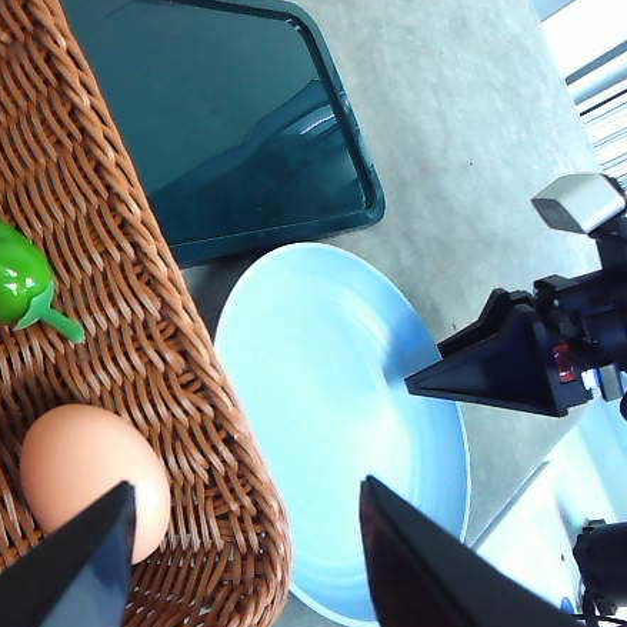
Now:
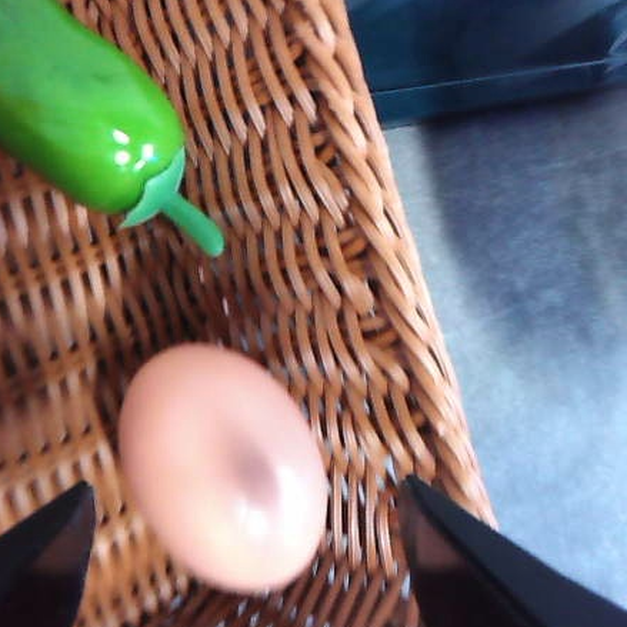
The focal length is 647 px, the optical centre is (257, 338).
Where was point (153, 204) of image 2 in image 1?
[35, 314]
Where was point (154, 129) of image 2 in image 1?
[33, 268]
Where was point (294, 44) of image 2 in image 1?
[117, 216]
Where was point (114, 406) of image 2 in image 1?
[12, 461]
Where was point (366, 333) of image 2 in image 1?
[183, 385]
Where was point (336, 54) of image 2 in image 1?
[142, 221]
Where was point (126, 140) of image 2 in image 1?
[15, 275]
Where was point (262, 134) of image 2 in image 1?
[102, 269]
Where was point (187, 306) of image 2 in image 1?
[59, 388]
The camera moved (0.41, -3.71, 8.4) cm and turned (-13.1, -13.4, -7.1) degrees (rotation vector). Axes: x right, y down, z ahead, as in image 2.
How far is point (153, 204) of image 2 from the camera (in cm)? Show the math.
In image 1: (35, 314)
Lens distortion: small
Without the rotation = (35, 314) rotated by (13.1, 13.4, 7.1) degrees = (203, 149)
Shift in y = 149 − 204 = -55 px
Pixels from centre = 149 − 338 = -189 px
Depth = (focal length × move down − pixels from centre × move ahead) ÷ shift = (647 × (-3.71) − (-189) × 8.4) ÷ (-55) = (-2400.37 − (-1587.6)) ÷ (-55) = -812.77 ÷ (-55) = 14.8 cm
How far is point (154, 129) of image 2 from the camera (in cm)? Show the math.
In image 1: (33, 268)
Lens distortion: small
Without the rotation = (33, 268) rotated by (13.1, 13.4, 7.1) degrees = (205, 101)
Shift in x = 205 − 154 = 51 px
Pixels from centre = 205 − 257 = -52 px
Depth = (focal length × move right − pixels from centre × move ahead) ÷ shift = (647 × 0.41 − (-52) × 8.4) ÷ 51 = (265.27 − (-436.8)) ÷ 51 = 702.07 ÷ 51 = 13.8 cm
